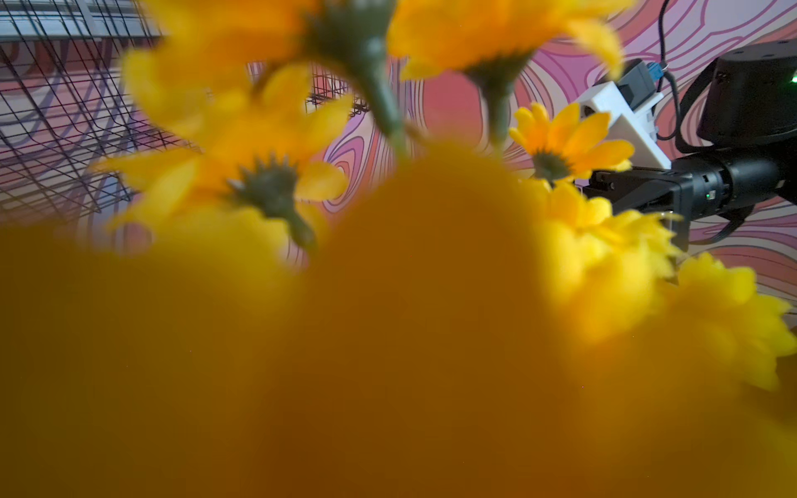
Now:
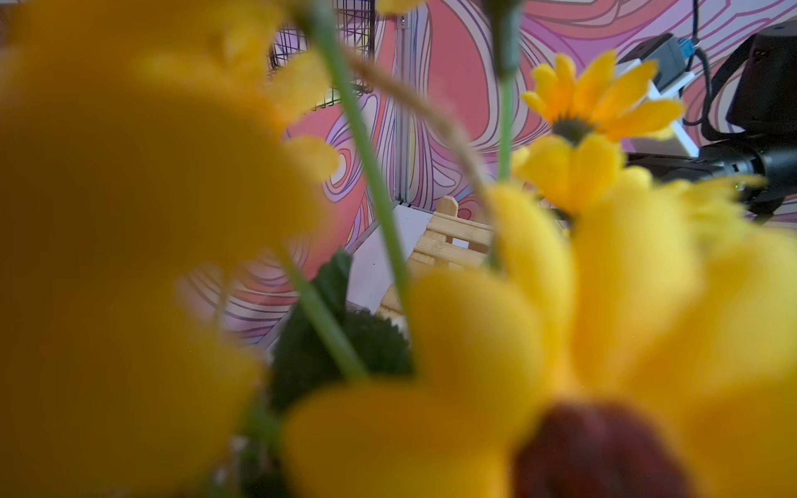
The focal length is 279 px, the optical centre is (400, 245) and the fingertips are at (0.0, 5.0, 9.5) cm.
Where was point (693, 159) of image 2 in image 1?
[665, 171]
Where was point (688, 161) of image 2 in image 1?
[661, 173]
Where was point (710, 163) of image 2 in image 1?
[680, 175]
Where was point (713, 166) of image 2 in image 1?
[682, 178]
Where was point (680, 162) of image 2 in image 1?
[654, 174]
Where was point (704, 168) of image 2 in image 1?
[674, 180]
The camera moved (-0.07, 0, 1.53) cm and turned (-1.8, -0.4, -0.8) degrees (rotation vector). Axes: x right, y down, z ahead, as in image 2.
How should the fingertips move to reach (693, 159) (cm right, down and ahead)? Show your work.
In image 1: (665, 171)
Lens distortion: small
Without the rotation = (665, 171) rotated by (1.8, 0.4, 0.8) degrees = (672, 165)
Parallax in x = 672 − 693 = -21 px
Pixels from centre = 672 − 400 = 272 px
Depth = (focal length × move right − pixels from centre × move ahead) / parallax = (279 × (-0.07) − 272 × 1.53) / (-21) = (-19.53 − 416.16) / (-21) = -435.69 / (-21) = 20.7 cm
Right of the camera ≈ 21.8 cm
Down from the camera ≈ -6.0 cm
Offset = (right, down, depth) − fingertips = (21.8, -6.0, 20.7) − (0.0, 5.0, 9.5) = (21.8, -11.0, 11.2) cm
If I closed now, would that point be between the fingertips? no
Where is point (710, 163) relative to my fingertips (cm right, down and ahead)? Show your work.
In image 1: (680, 175)
Lens distortion: small
Without the rotation = (680, 175) rotated by (1.8, 0.4, 0.8) degrees = (687, 169)
Parallax in x = 687 − 710 = -23 px
Pixels from centre = 687 − 400 = 287 px
Depth = (focal length × move right − pixels from centre × move ahead) / parallax = (279 × (-0.07) − 287 × 1.53) / (-23) = (-19.53 − 439.11) / (-23) = -458.64 / (-23) = 19.9 cm
Right of the camera ≈ 22.3 cm
Down from the camera ≈ -5.5 cm
Offset = (right, down, depth) − fingertips = (22.3, -5.5, 19.9) − (0.0, 5.0, 9.5) = (22.3, -10.5, 10.4) cm
If I closed now, would that point be between the fingertips? no
